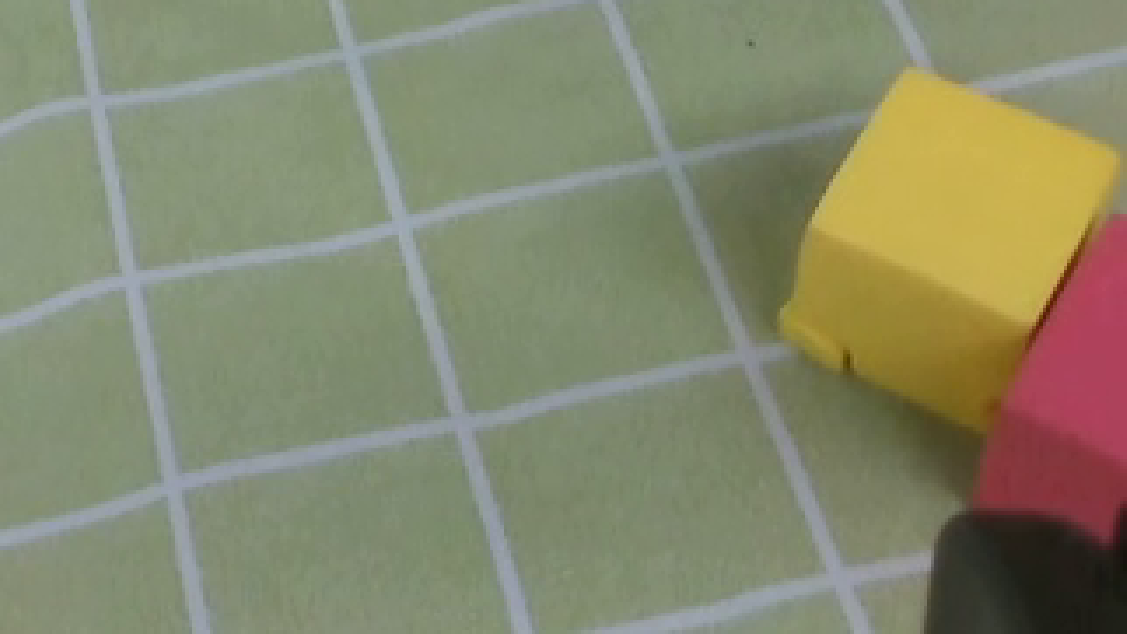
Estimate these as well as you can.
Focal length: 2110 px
Is the 0.08 meters opening of the gripper wide enough for the yellow cube @ column 946, row 232? Yes or no?
Yes
Should the yellow cube @ column 946, row 232 be moved right or left so that it lands in the horizontal middle of the photo?
Left
